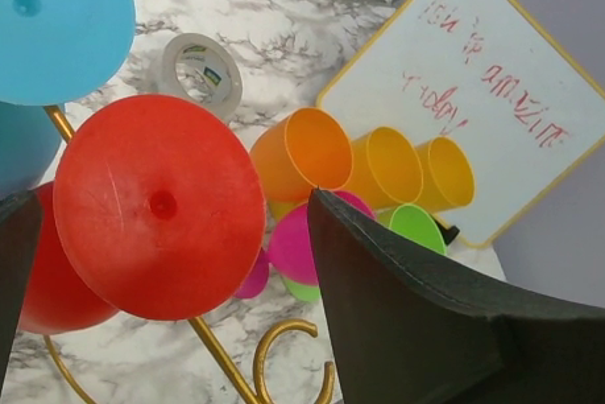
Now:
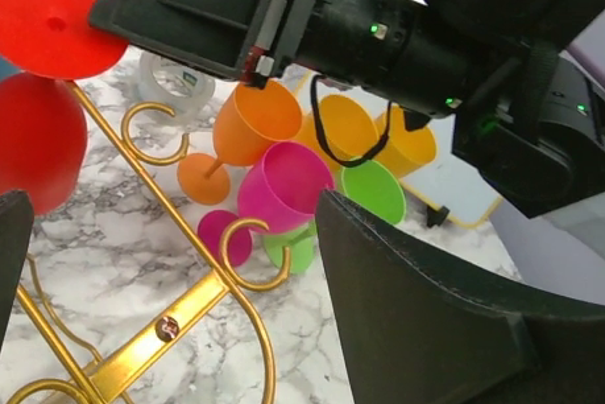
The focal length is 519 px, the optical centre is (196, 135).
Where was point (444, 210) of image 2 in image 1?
[454, 230]
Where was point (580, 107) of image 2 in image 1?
out of view
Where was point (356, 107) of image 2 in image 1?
[403, 143]
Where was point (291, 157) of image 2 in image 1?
hidden
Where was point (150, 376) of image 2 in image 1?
out of view
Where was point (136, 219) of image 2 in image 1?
hidden
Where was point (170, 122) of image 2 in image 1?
hidden
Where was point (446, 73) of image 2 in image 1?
out of view
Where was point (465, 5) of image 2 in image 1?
out of view
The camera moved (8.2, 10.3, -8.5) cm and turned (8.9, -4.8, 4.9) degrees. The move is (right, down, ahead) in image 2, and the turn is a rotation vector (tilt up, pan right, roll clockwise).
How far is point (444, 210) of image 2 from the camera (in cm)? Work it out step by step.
Match in image 1: (454, 230)
Lens distortion: small
Without the rotation = (454, 230) rotated by (-8.9, 4.8, -4.9) degrees = (534, 296)
Shift in x = 534 - 444 = 90 px
Pixels from centre = 534 - 196 = 338 px
Depth = (focal length * move right - pixels from centre * move ahead) / shift = (519 * 8.2 - 338 * (-8.5)) / 90 = (4255.8 - (-2873)) / 90 = 7128.8 / 90 = 79.2 cm
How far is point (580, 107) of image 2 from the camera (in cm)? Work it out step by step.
Match in image 1: out of view, so can't triangulate
Depth by eye ≈ 26.6 cm
